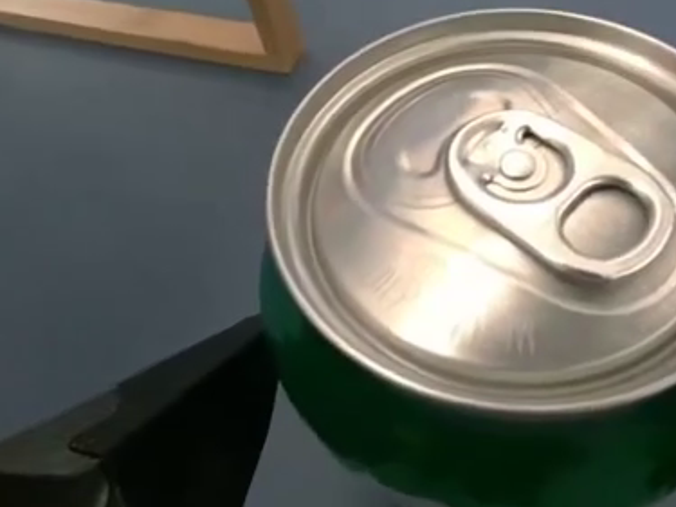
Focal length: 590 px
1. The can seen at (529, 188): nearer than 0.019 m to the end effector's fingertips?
No
